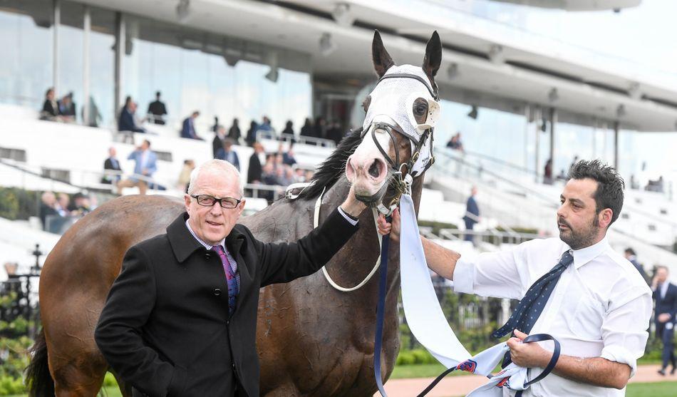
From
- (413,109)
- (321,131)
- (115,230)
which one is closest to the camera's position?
(413,109)

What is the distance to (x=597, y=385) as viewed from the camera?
9.56 feet

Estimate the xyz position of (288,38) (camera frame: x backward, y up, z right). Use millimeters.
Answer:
(-24750, 4997, -1544)

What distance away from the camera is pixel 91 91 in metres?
21.1

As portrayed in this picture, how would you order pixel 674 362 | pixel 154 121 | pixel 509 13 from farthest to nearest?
pixel 509 13 > pixel 154 121 > pixel 674 362

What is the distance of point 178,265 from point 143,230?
6.69 feet

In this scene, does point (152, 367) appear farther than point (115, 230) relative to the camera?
No

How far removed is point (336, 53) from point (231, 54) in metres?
3.87

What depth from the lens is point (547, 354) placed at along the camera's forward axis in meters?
2.92

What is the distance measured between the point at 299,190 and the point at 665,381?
28.5 feet

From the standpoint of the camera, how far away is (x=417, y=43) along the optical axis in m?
26.0

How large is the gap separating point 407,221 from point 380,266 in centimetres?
24

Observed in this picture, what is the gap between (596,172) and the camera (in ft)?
10.1

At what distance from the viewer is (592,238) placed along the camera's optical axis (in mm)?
3098

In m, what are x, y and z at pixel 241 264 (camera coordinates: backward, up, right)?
(-2.73, -0.23, -0.33)

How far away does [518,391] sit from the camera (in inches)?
121

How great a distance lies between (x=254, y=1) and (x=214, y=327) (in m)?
19.8

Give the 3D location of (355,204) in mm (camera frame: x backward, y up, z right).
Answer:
(-3195, -23, 70)

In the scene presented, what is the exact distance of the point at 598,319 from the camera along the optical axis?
302 cm

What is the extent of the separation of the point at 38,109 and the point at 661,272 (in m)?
14.6

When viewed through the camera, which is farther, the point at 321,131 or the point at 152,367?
the point at 321,131

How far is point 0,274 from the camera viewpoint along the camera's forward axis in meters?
10.6

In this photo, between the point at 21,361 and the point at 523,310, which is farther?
the point at 21,361
